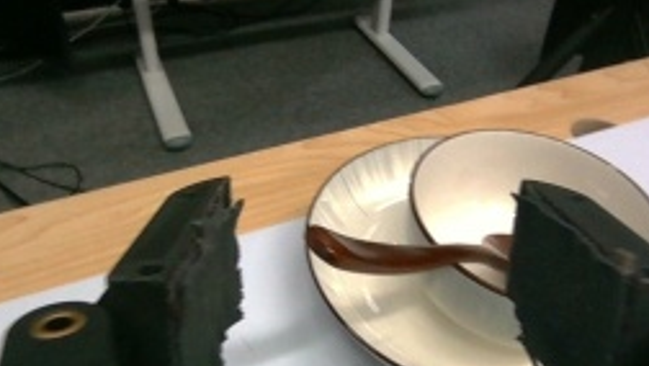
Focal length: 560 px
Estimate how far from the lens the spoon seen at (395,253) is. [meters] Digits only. 0.19
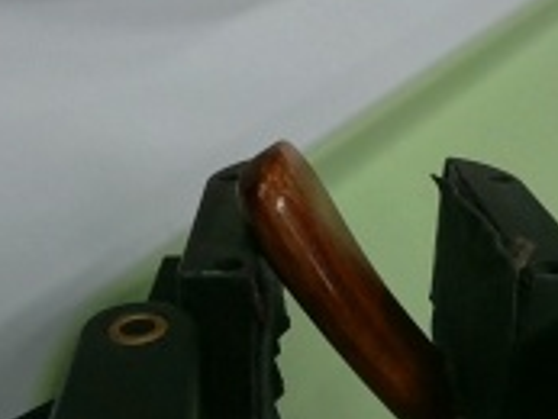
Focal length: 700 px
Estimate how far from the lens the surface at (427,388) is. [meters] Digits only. 0.09
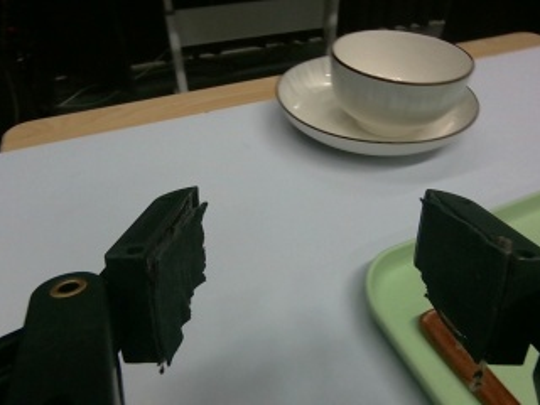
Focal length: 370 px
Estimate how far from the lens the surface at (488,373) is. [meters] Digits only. 0.17
